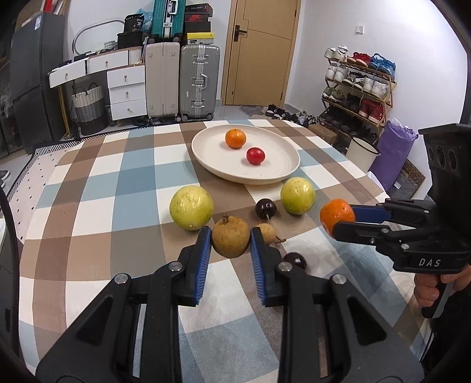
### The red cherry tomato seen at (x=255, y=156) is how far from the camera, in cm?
Looks like 30.5 cm.

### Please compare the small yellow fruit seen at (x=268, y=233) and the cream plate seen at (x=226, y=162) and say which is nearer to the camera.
Looks like the small yellow fruit.

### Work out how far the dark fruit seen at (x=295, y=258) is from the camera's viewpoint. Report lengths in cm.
It's roughly 16.2 cm from the lens.

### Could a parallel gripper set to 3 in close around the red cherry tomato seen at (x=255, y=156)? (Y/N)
Y

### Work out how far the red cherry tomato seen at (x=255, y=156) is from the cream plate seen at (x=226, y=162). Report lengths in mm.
I get 52 mm.

